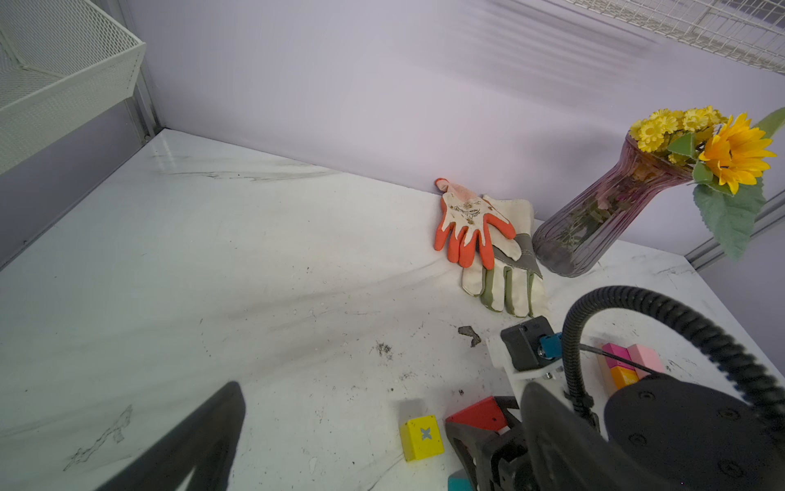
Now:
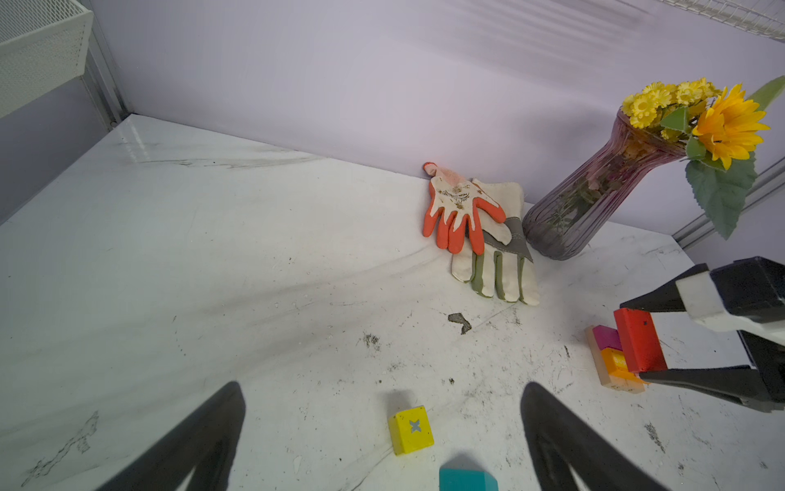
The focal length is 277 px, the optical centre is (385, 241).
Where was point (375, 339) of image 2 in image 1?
[388, 348]
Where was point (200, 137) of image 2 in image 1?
[226, 151]
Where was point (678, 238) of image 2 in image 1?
[691, 259]
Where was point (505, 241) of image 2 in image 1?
[515, 257]
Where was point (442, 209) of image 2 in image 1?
[453, 224]
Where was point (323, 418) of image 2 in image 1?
[337, 422]
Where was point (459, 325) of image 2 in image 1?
[469, 338]
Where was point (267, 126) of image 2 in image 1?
[288, 142]
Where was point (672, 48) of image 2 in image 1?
[680, 74]
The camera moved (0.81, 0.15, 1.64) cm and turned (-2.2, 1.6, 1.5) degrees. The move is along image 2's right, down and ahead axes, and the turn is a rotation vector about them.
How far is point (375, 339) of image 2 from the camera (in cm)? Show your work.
In image 1: (388, 348)
Lens distortion: small
Without the rotation = (388, 348) rotated by (2.2, -1.6, -1.5) degrees = (383, 336)
Shift in x = 383 - 375 = 8 px, too small to triangulate
Depth by eye ≈ 31.8 cm
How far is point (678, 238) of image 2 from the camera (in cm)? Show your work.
In image 1: (691, 259)
Lens distortion: small
Without the rotation = (691, 259) rotated by (2.2, -1.6, -1.5) degrees = (674, 240)
Shift in x = 674 - 678 = -4 px, too small to triangulate
Depth by eye ≈ 66.5 cm
